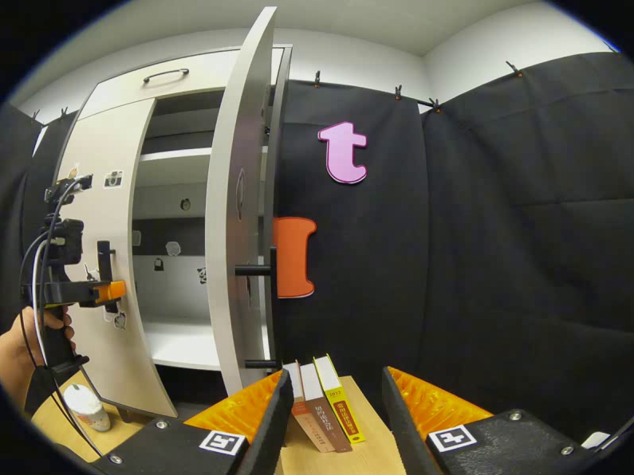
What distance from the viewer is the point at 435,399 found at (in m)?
0.087

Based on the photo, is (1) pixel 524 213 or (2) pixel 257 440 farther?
(1) pixel 524 213

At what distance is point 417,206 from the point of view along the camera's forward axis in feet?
2.456

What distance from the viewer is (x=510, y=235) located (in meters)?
0.535

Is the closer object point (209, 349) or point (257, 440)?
point (257, 440)

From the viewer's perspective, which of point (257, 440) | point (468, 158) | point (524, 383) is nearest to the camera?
point (257, 440)

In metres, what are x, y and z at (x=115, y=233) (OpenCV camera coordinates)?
(-0.287, -0.012, 0.282)

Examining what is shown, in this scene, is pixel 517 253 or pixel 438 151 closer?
pixel 517 253

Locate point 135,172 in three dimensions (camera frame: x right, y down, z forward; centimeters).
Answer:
(-26.4, -11.1, 29.3)

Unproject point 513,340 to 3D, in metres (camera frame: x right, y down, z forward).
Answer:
(0.495, 0.287, 0.455)

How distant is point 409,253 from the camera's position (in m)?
0.729

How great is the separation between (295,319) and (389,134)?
710 mm

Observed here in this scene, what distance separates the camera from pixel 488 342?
1.714 feet

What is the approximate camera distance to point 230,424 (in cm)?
7.5

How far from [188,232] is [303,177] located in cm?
34.5

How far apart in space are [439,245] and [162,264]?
2.582 feet

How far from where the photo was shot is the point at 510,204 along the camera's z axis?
0.542 m

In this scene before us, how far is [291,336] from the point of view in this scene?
64.9cm

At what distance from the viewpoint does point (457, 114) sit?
72.5 cm

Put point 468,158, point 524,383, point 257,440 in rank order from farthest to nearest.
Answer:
point 468,158 > point 524,383 > point 257,440

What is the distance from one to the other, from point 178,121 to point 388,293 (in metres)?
0.754

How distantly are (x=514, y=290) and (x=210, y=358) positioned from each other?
70.3cm

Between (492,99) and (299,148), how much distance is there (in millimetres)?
667
